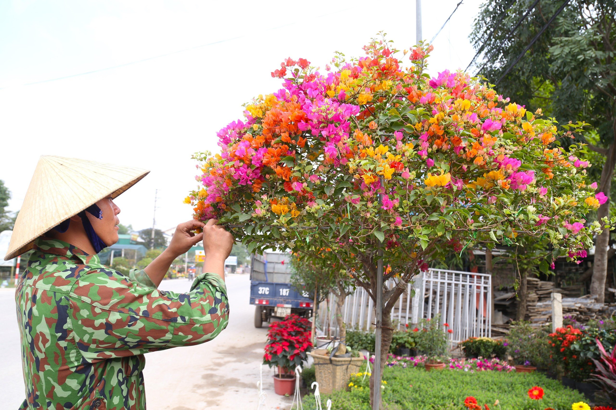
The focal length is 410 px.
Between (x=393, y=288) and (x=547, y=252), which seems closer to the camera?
(x=547, y=252)

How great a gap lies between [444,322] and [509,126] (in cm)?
758

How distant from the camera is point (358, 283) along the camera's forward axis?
8.34ft

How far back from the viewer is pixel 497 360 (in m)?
6.86

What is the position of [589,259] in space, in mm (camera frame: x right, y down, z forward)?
(10054, 1966, 14508)

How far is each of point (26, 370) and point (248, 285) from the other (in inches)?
1267

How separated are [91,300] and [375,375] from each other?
1606 millimetres

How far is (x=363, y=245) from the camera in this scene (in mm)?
2088

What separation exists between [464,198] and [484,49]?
9.05 metres

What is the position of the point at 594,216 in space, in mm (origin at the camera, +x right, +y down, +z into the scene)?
(7810, 325, 11070)

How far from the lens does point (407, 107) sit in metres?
1.70

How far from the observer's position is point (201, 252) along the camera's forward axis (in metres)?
41.3

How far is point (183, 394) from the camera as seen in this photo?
5426 mm

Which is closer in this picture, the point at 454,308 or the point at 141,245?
the point at 454,308

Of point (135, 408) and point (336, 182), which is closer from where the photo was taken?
point (135, 408)

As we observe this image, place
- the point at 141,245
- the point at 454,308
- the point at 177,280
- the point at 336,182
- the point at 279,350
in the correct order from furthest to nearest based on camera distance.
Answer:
the point at 141,245
the point at 177,280
the point at 454,308
the point at 279,350
the point at 336,182

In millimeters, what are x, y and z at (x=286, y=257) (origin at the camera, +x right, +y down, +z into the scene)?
(-703, 1735, 13391)

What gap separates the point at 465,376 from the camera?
18.7 feet

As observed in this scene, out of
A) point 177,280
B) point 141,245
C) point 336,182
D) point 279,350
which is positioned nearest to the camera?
point 336,182

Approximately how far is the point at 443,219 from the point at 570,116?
8.86 m

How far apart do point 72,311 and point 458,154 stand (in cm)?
144

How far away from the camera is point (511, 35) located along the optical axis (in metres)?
9.05

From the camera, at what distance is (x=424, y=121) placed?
5.36 ft
